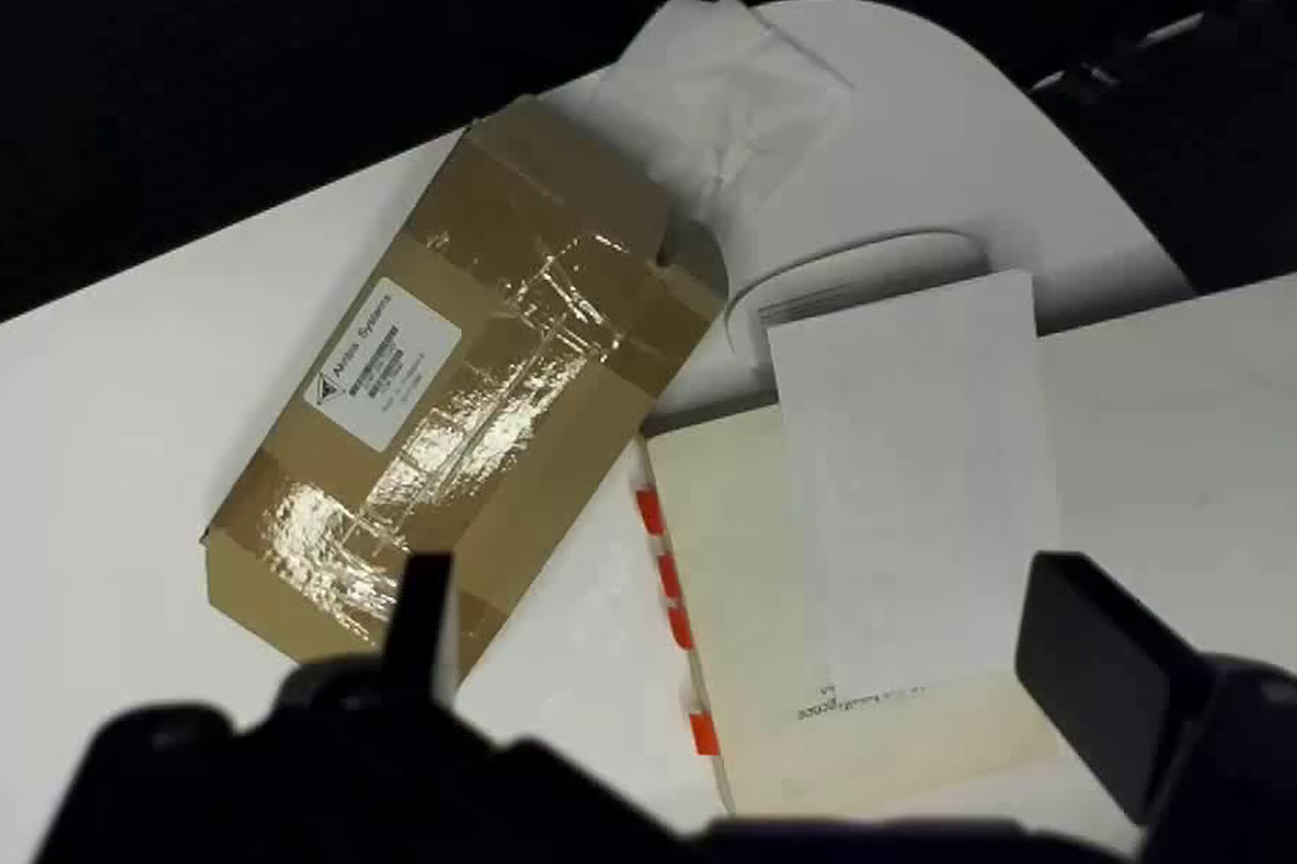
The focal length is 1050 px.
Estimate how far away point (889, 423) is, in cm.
56.3
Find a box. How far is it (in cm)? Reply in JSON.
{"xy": [539, 300], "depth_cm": 52.8}
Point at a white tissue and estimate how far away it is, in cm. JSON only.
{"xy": [717, 100], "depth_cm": 57.0}
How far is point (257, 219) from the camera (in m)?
0.57
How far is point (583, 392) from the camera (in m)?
0.53
